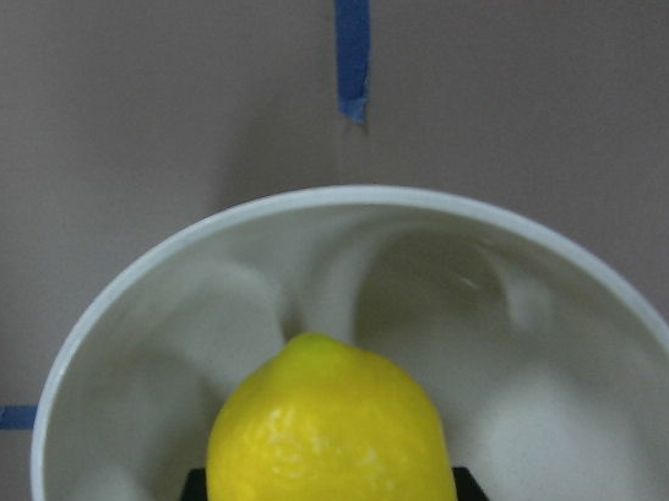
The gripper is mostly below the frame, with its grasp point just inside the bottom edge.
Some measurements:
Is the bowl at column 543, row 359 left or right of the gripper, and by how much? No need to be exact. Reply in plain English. The left/right displacement of the bowl at column 543, row 359 relative to the tool tip is 7 centimetres to the right.
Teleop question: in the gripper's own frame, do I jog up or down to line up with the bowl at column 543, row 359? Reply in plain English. For pointing at the bowl at column 543, row 359, the required vertical shift in the gripper's frame is up.
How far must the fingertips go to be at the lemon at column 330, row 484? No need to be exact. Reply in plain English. From the fingertips, the distance to the lemon at column 330, row 484 comes to 3 centimetres.
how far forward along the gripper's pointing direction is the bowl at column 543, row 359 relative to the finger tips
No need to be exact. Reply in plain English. Along the tool axis, the bowl at column 543, row 359 sits beyond the tool tip by 2 centimetres.
